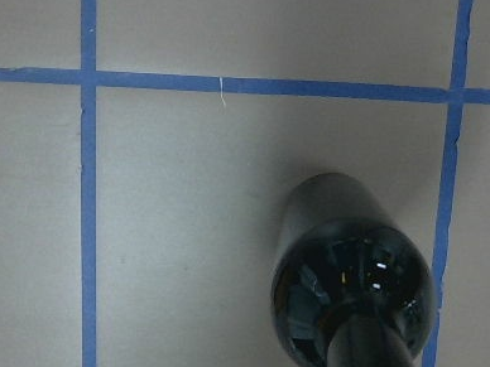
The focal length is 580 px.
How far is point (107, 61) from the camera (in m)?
0.380
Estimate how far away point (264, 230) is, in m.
0.401
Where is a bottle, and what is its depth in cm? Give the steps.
Location: (352, 283)
Edge pixels: (279, 333), (431, 329)
Apparent size = √((431 - 279)² + (333 - 329)²) = 152 px
Real size ≈ 6.4 cm
Depth = focal length · real size / apparent size = 580 · 6.4 / 152 = 24.4 cm
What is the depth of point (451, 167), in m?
0.395
